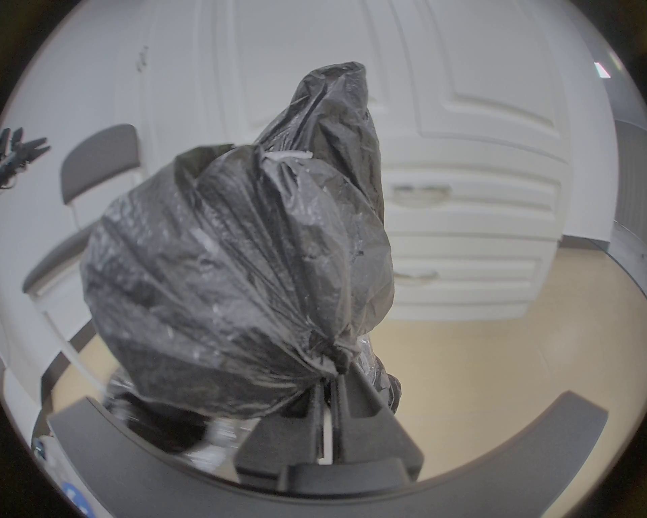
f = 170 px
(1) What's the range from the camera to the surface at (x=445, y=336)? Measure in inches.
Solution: Its depth is about 14.8in.
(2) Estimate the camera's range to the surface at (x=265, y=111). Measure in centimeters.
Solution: Close to 27.8cm.
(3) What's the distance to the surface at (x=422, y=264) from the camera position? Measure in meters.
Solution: I'd estimate 0.350m.
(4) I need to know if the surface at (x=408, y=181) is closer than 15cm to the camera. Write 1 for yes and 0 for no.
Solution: 0
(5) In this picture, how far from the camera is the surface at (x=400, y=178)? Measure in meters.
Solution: The surface at (x=400, y=178) sits about 0.280m away.
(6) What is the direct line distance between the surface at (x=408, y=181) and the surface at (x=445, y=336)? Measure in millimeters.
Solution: About 392mm.
